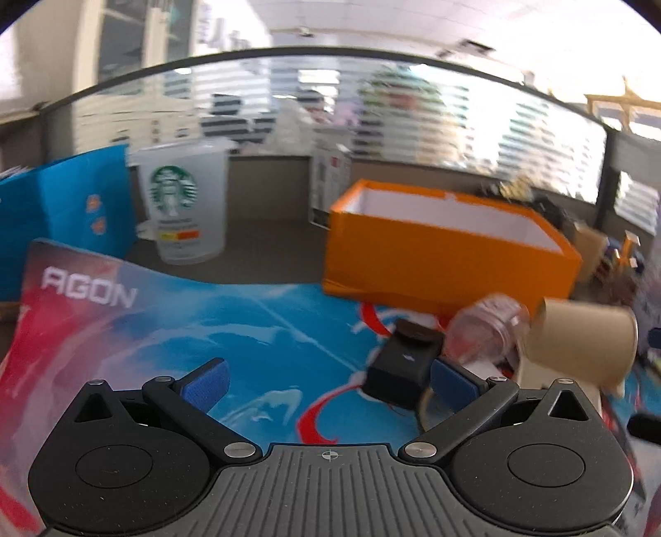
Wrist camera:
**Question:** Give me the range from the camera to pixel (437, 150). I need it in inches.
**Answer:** Somewhere near 20.7 inches.

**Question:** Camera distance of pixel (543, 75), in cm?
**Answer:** The camera is 339.6 centimetres from pixel (543, 75).

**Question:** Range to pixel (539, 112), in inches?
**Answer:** Somewhere near 18.2 inches.

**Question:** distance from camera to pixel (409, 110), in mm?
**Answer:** It's about 491 millimetres away.

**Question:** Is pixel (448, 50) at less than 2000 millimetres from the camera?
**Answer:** No

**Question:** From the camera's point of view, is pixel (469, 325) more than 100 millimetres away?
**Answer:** Yes

